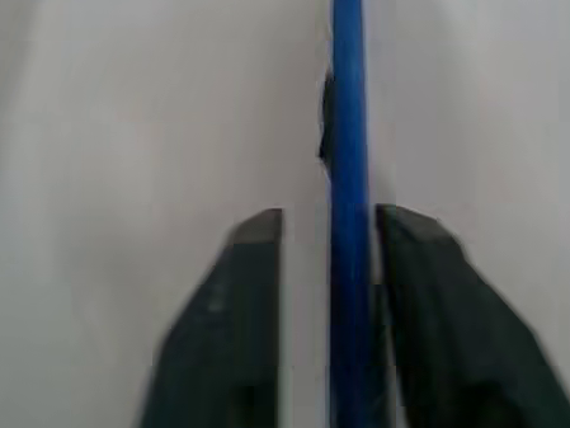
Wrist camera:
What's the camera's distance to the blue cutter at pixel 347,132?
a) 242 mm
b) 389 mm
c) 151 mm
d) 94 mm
d)
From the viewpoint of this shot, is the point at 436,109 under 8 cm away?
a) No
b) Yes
a)
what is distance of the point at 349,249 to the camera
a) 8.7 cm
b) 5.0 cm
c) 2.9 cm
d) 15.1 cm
a)
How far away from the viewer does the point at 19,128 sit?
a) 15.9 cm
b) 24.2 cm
a)
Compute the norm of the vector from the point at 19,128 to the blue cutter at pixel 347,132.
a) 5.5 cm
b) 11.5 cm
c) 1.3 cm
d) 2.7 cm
b)
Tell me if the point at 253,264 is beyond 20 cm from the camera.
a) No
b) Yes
a)
